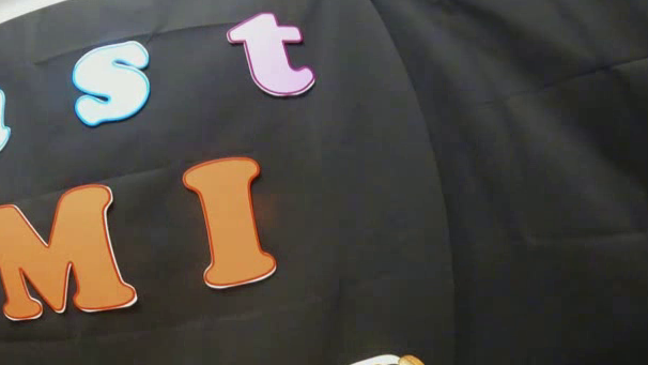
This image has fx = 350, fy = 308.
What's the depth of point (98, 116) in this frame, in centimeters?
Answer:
Somewhere near 62.3 centimeters.
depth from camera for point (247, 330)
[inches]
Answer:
26.8 inches, roughly.
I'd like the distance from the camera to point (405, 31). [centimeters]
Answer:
Close to 89.7 centimeters.
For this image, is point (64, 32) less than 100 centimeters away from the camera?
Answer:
Yep.
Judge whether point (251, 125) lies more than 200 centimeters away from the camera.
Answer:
Nope.
